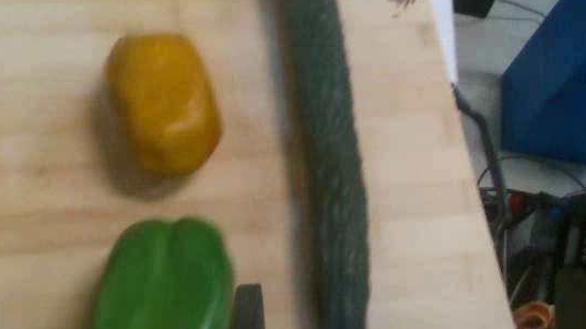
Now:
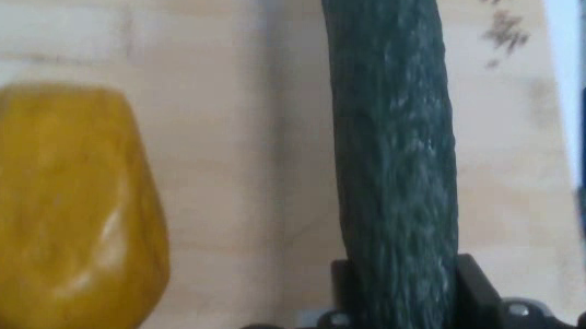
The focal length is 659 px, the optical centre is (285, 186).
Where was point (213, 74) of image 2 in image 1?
[229, 32]
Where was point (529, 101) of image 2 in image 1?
[419, 35]
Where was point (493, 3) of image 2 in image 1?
out of view
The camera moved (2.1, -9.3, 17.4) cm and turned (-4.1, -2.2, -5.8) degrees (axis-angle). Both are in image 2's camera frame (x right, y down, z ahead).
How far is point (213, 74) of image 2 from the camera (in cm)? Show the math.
Same point in image 1: (229, 32)
Lens distortion: small
Corrected for the turn = (229, 32) rotated by (4.1, 2.2, 5.8) degrees = (272, -22)
Shift in y = -22 - 74 = -96 px
Pixels from centre = -22 - 186 = -208 px
Depth = (focal length · move down - pixels from centre · move ahead) / shift = (659 · (-9.3) - (-208) · 17.4) / (-96) = (-6128.7 - (-3619.2)) / (-96) = -2509.5 / (-96) = 26.1 cm
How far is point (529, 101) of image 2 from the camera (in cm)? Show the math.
Same point in image 1: (419, 35)
Lens distortion: small
Corrected for the turn = (419, 35) rotated by (4.1, 2.2, 5.8) degrees = (466, -1)
Shift in y = -1 - 101 = -102 px
Pixels from centre = -1 - 186 = -187 px
Depth = (focal length · move down - pixels from centre · move ahead) / shift = (659 · (-9.3) - (-187) · 17.4) / (-102) = (-6128.7 - (-3253.8)) / (-102) = -2874.9 / (-102) = 28.2 cm
